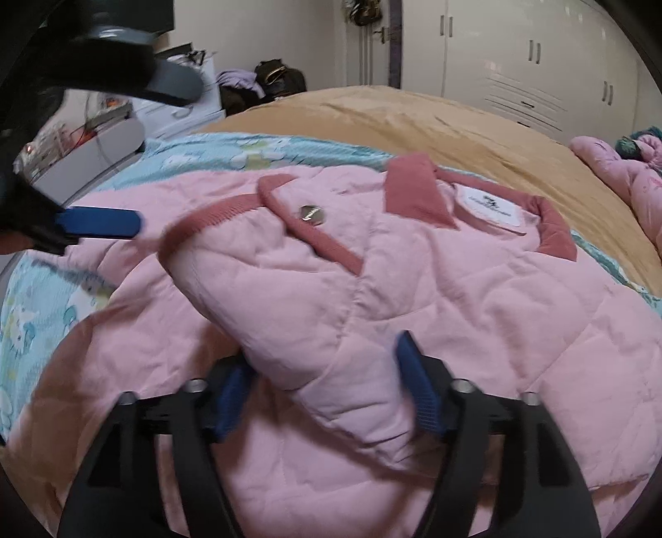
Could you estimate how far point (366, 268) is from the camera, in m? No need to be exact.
The depth is 0.12m.

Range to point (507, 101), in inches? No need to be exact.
55in or so.

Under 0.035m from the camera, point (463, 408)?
nope

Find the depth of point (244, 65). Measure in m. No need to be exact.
Point (244, 65) sits about 1.47m away.

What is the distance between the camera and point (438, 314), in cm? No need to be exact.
Depth: 12cm.

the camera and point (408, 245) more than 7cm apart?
yep

